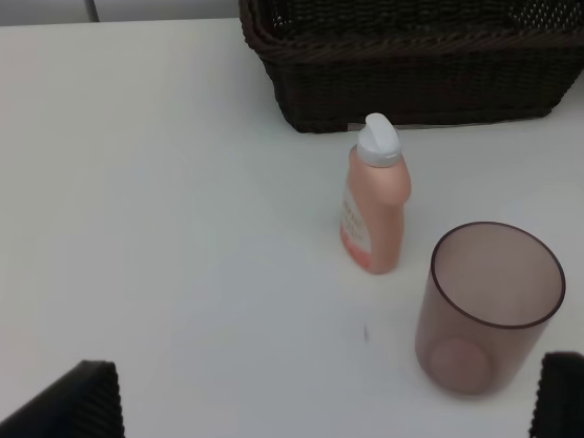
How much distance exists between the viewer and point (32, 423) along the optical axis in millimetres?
88

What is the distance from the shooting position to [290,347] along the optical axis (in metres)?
0.426

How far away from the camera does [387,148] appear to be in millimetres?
389

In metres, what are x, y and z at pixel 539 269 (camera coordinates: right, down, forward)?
(0.140, 0.028, 0.360)

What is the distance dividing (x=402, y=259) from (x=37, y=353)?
0.849 ft

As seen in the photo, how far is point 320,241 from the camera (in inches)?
19.04

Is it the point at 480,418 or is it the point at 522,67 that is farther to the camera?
the point at 522,67

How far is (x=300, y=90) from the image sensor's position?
51.1 centimetres

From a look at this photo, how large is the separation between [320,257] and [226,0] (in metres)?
0.349

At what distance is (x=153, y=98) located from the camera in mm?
592

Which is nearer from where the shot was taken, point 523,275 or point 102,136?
point 523,275

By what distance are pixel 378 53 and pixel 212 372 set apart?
0.254m

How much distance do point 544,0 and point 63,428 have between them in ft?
2.084

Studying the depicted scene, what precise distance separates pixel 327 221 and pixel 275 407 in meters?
0.155

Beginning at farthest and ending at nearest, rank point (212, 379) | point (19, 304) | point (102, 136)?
point (102, 136) → point (19, 304) → point (212, 379)

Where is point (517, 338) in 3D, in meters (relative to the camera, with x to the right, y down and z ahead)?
(0.117, 0.062, 0.333)

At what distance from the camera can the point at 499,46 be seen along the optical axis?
47.0 cm

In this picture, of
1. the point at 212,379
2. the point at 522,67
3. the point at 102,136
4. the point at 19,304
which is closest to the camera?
the point at 212,379

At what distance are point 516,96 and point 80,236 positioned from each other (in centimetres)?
36.8

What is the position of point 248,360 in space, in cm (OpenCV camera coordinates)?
(-2.8, 9.3, 42.0)

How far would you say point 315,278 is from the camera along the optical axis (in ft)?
1.513

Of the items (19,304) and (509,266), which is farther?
(19,304)

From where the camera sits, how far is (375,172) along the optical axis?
1.313 ft
